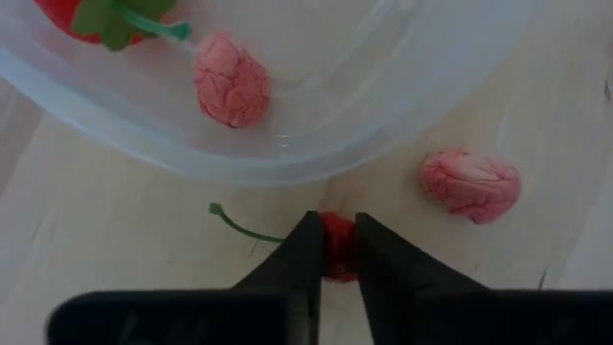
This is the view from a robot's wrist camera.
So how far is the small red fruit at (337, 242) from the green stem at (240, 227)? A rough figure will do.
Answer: ~4 centimetres
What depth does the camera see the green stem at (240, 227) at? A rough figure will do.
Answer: ~12 centimetres
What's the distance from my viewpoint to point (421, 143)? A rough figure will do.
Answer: ~12 centimetres
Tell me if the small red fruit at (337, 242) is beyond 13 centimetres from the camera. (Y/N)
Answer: N
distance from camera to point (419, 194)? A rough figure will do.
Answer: ~12 centimetres
